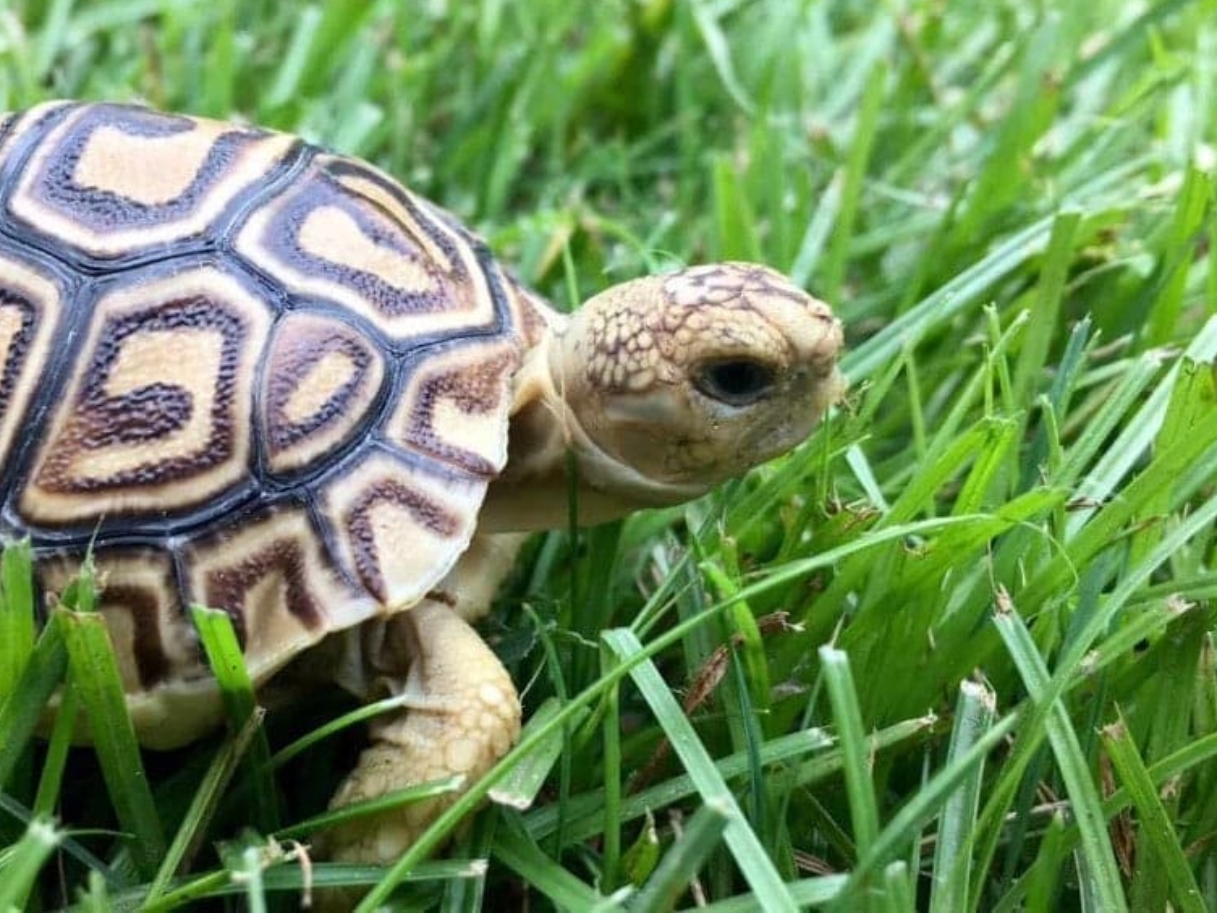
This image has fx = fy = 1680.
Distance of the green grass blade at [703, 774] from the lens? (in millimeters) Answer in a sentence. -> The distance from the camera to the green grass blade at [703, 774] is 136 mm.
